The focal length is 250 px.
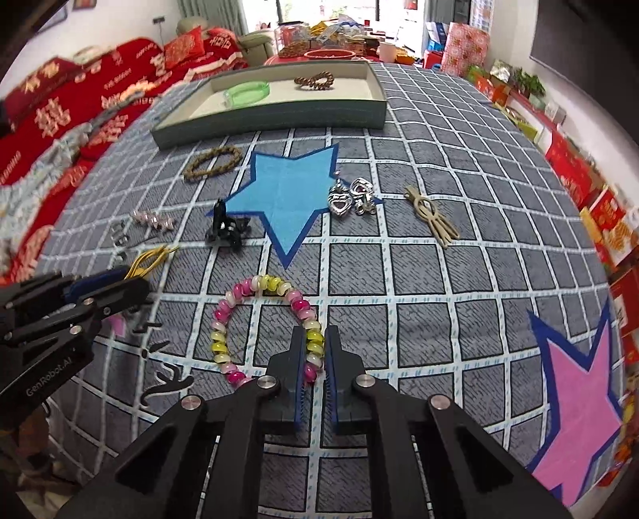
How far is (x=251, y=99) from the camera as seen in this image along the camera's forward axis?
282mm

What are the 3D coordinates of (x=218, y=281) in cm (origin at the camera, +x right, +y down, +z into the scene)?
(-6.2, 0.5, 15.4)

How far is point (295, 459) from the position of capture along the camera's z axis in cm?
10.0

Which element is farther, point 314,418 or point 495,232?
point 495,232

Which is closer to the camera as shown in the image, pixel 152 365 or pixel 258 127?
pixel 152 365

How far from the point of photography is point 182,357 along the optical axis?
130mm

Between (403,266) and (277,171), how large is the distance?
13.3 cm

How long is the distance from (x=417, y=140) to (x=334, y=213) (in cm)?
14.3

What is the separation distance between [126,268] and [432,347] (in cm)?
21.6

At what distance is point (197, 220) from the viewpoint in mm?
182

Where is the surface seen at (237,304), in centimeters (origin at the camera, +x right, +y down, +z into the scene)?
(-4.6, 1.9, 14.5)

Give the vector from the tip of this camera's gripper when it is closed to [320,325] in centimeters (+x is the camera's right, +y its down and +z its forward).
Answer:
(0.3, -0.8, 0.3)

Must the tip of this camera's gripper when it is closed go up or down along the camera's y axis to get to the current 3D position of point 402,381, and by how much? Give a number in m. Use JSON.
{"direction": "down", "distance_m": 0.021}

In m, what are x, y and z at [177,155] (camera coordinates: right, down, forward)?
(-0.165, -0.143, 0.242)

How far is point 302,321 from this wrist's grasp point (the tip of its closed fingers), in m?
0.013

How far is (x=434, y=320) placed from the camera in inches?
5.10

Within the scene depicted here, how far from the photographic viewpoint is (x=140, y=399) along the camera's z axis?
0.116 m

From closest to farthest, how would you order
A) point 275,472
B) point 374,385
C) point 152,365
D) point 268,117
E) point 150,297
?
1. point 374,385
2. point 275,472
3. point 152,365
4. point 150,297
5. point 268,117

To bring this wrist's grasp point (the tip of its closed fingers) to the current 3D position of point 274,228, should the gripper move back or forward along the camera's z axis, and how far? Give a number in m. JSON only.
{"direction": "forward", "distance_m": 0.042}

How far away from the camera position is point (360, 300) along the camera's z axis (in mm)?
140

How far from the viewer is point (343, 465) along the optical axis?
97mm

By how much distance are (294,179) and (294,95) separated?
195 millimetres

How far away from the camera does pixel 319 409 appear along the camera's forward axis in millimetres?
113

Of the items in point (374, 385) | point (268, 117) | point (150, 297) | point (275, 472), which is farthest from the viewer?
point (268, 117)

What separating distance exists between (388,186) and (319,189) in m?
0.056

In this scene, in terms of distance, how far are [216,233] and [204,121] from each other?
17.1 centimetres

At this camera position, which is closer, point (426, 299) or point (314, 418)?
point (314, 418)
